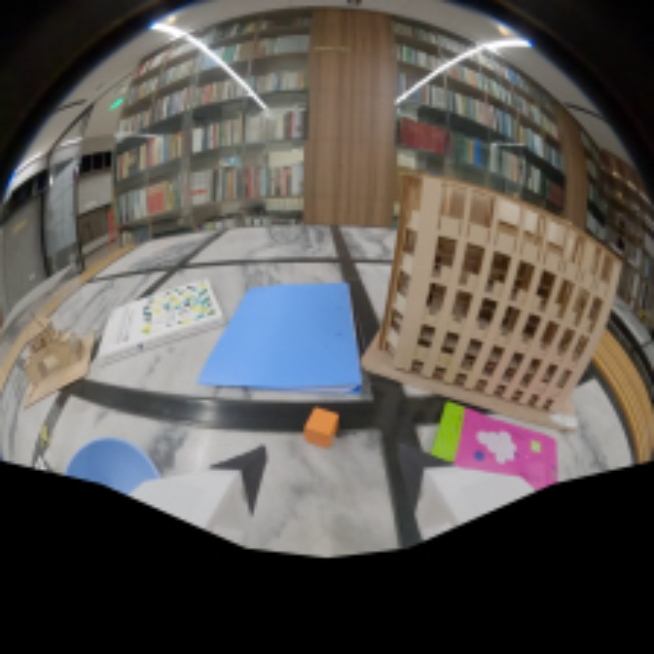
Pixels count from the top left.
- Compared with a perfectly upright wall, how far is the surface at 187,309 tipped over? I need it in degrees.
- Approx. 89 degrees
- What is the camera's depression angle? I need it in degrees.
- Approx. 33 degrees
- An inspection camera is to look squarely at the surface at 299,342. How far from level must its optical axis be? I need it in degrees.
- Approx. 87 degrees
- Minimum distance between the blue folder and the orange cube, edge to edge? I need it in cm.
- Approx. 5 cm
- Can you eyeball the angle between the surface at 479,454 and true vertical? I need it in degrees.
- Approx. 89 degrees
